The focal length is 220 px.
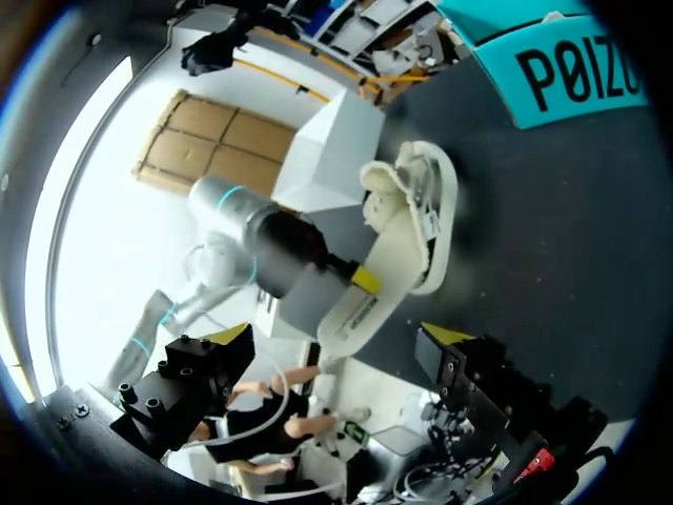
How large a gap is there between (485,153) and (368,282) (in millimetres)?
276

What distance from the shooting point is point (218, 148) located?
4.360ft

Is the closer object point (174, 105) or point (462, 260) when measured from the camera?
point (462, 260)

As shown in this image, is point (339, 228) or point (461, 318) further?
point (339, 228)

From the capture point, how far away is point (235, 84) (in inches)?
57.76

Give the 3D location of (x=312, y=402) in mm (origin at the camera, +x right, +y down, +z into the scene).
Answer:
(-206, 1324, 1601)

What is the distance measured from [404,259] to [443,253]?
0.197ft

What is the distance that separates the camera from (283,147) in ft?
5.129

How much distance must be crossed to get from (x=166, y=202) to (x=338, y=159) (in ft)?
4.725

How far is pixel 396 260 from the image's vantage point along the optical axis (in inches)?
11.80

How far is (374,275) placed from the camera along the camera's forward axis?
302 mm

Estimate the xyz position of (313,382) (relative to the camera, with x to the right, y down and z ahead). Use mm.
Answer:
(-195, 1138, 1669)

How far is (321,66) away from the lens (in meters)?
1.672

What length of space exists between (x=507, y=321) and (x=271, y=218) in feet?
1.146

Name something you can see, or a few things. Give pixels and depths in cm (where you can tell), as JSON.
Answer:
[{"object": "shoe", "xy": [415, 227]}, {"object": "insole", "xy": [351, 309], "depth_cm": 28.3}]

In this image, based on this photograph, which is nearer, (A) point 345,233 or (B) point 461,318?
(B) point 461,318

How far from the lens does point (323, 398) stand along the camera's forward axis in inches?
60.54

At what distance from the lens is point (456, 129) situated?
32.7cm
